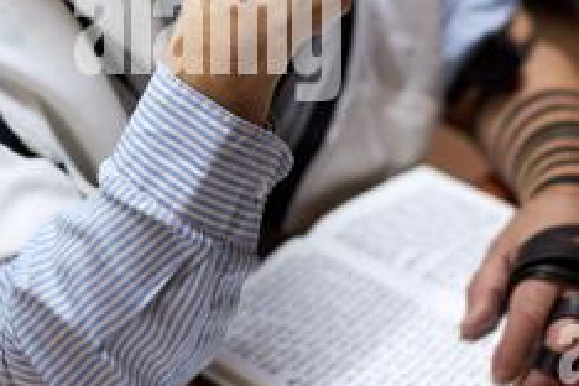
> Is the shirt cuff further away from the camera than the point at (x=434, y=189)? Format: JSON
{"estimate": false}
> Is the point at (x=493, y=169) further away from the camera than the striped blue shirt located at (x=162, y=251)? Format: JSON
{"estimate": true}
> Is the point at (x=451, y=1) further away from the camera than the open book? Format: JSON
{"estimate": true}
